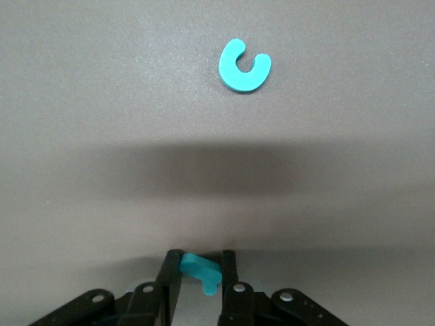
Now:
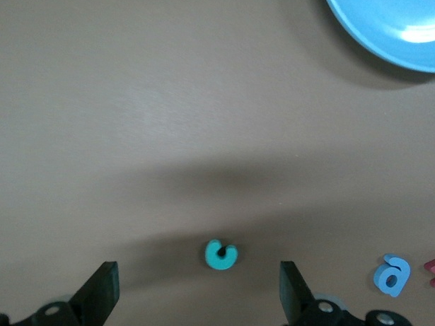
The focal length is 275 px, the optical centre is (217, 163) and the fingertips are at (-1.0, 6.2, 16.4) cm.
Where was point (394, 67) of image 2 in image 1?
out of view
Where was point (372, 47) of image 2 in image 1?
out of view
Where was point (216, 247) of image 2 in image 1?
[238, 52]
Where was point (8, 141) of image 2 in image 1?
out of view
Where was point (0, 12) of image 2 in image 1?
out of view
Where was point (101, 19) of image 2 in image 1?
out of view
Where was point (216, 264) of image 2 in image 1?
[235, 81]
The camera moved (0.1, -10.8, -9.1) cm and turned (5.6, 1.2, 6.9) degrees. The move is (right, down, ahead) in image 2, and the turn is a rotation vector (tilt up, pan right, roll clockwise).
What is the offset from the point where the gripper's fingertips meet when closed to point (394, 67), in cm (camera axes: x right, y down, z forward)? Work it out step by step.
Match in image 1: out of view, so can't triangulate
Estimated depth ≈ 22.8 cm
Right of the camera ≈ 14.9 cm
Down from the camera ≈ -8.1 cm
Offset = (right, down, depth) − fingertips = (14.9, -8.1, 22.8) − (-1.0, 6.2, 16.4) = (15.9, -14.3, 6.4) cm
Would the fingertips close on that exact spot? no
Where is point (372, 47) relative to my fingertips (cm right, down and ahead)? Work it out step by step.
Match in image 1: out of view, so can't triangulate
Estimated depth ≈ 20.6 cm
Right of the camera ≈ 11.8 cm
Down from the camera ≈ -8.8 cm
Offset = (right, down, depth) − fingertips = (11.8, -8.8, 20.6) − (-1.0, 6.2, 16.4) = (12.8, -15.0, 4.2) cm
Would the fingertips close on that exact spot? no
